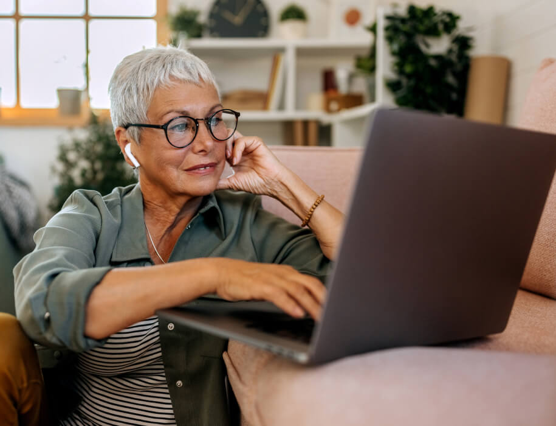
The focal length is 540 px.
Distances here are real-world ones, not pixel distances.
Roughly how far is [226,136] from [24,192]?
210 centimetres

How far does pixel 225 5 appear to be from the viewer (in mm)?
3312

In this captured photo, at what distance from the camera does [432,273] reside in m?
0.64

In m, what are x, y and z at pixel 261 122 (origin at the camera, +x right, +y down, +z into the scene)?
(-0.11, -0.60, 3.56)

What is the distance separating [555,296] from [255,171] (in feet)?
2.26

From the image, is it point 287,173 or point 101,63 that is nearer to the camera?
point 287,173

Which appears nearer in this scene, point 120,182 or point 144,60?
point 144,60

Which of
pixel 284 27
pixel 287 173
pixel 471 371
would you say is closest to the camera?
pixel 471 371

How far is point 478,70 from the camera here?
2.14 metres

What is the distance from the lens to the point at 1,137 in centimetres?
351

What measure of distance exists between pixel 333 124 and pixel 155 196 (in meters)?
2.13

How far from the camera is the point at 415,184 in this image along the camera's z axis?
22.9 inches

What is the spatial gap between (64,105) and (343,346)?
11.1ft

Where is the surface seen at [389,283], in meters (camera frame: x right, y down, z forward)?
(0.12, 0.08, 0.60)

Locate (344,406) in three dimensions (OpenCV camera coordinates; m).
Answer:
(0.07, 0.20, 0.55)

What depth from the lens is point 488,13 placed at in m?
2.34

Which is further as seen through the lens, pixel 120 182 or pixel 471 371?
pixel 120 182

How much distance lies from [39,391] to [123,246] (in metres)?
0.33

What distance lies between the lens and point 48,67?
3.70 meters

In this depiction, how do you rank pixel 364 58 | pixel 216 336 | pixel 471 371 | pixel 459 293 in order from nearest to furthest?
pixel 471 371 → pixel 459 293 → pixel 216 336 → pixel 364 58

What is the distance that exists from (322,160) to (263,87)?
2218 mm

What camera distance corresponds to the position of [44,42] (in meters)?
3.68

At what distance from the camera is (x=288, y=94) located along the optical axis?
10.7ft
